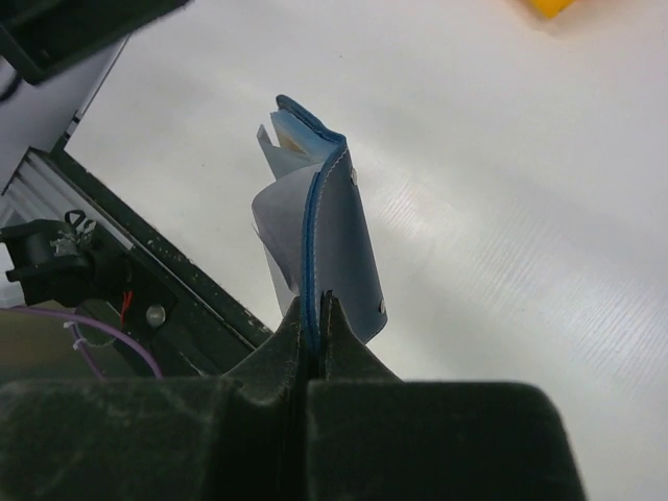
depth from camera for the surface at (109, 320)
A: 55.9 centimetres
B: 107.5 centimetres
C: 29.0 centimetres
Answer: A
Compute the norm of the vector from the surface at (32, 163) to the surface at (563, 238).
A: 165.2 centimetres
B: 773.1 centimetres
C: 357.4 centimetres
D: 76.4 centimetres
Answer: D
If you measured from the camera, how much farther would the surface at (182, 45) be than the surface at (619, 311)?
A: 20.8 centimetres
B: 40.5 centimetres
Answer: A
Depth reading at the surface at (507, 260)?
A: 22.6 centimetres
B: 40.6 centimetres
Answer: B
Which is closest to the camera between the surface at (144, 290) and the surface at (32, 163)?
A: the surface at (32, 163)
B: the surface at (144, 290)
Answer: B
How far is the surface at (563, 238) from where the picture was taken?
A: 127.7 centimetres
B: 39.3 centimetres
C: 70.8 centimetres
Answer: B
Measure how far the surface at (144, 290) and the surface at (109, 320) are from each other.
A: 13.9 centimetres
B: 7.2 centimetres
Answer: B
